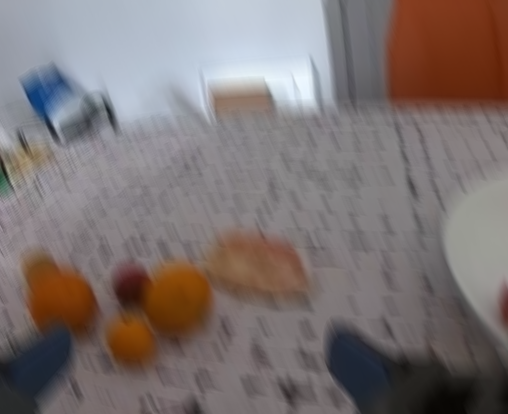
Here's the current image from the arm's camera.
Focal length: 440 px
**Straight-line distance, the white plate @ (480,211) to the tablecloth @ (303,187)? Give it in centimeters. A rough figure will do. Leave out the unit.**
15

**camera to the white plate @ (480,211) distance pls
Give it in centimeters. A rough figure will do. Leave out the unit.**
25

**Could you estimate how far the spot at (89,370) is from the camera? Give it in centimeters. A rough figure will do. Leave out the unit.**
22

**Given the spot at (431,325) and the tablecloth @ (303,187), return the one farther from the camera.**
tablecloth @ (303,187)

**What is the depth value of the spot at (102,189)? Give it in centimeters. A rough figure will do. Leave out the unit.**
42

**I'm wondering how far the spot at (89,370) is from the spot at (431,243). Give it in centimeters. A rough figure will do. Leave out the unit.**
22

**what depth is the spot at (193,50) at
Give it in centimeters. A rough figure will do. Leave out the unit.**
175

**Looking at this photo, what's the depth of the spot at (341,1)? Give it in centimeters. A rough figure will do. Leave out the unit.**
152

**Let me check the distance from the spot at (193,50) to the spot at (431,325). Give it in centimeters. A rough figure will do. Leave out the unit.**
173

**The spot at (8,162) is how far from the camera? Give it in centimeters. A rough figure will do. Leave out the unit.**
201

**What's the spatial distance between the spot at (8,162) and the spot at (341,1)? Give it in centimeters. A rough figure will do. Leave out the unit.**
176

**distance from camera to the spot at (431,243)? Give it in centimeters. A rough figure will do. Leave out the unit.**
27

